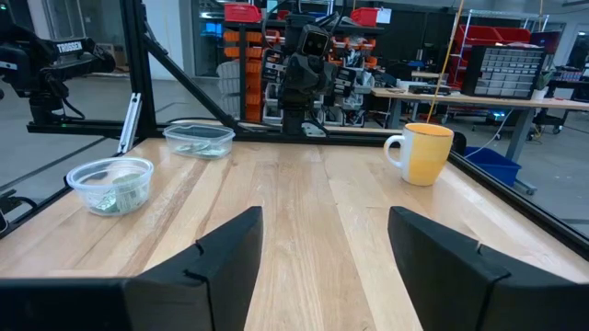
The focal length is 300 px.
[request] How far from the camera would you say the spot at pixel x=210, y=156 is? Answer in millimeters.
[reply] ~616 millimeters
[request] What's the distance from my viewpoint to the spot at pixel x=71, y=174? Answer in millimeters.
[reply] ~396 millimeters
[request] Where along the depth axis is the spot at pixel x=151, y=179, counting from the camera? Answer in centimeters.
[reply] ~51.4 centimeters
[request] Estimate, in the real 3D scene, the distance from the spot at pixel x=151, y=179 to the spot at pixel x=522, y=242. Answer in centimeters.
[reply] ~57.3 centimeters
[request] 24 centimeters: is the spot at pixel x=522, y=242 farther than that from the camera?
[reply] yes
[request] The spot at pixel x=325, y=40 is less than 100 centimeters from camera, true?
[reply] yes
